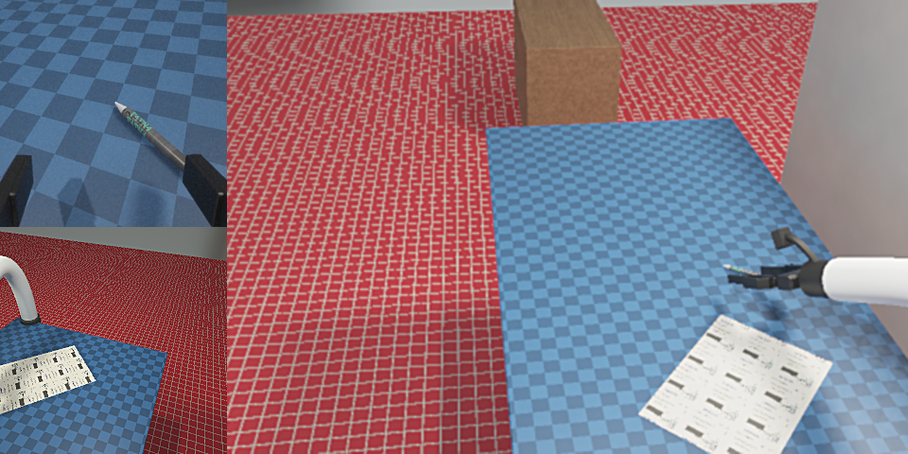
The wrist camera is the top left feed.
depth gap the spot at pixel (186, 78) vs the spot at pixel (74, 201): 6.4 centimetres
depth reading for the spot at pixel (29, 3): 32.6 centimetres
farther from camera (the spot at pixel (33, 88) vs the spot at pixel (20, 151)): the spot at pixel (33, 88)
